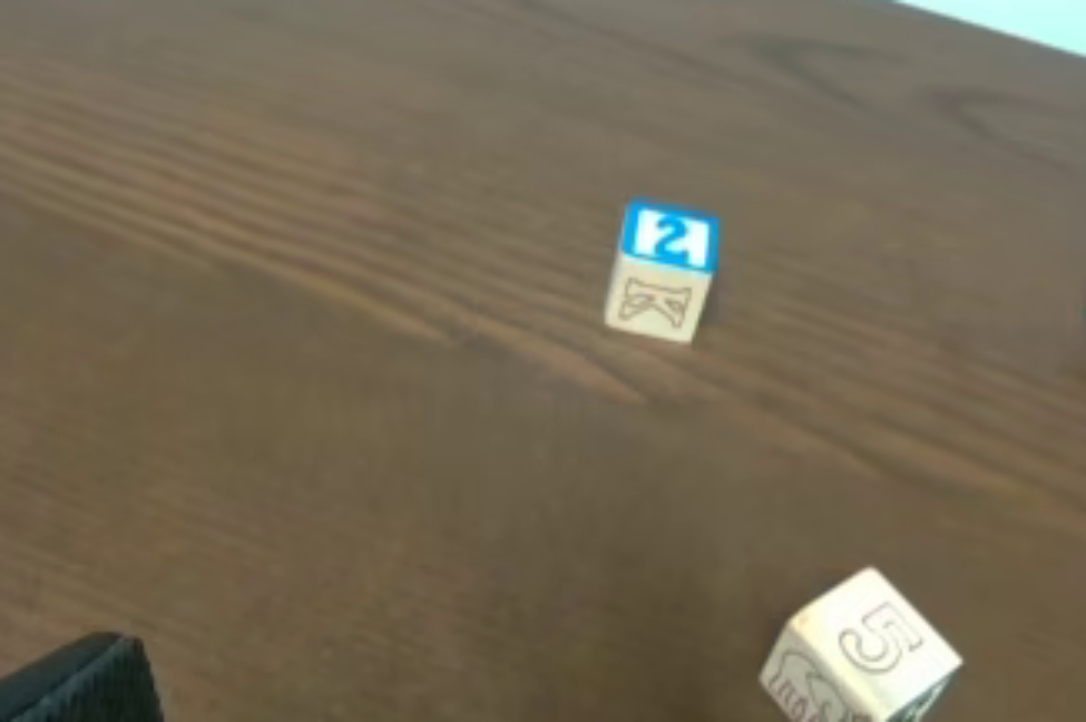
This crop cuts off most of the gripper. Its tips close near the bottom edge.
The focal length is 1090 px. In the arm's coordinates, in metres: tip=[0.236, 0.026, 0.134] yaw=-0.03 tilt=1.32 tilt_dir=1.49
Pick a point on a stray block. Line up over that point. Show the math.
Stray block: pixel (673, 238)
Where the gripper would land: below the picture
Error right in the picture: about 0.031 m
Error up in the picture: about 0.218 m
Picture right, in the arm's axes = (cos(yaw), sin(yaw)) = (cos(-0.03), sin(-0.03)) = (1.000, -0.030)
Picture up, in the arm's axes = (-sin(yaw), cos(yaw)) = (0.030, 1.000)
Move = error right * picture right + error up * picture up = 0.031 * (1.000, -0.030) + 0.218 * (0.030, 1.000) = (0.038, 0.217) m
New position = tip + move = (0.236, 0.026) + (0.038, 0.217) = (0.274, 0.243) m
Distance to move = sqrt(0.038^2 + 0.217^2) = 0.220 m
Lined up before the move (within 0.02 m)? 0.220 >= 0.02, so no
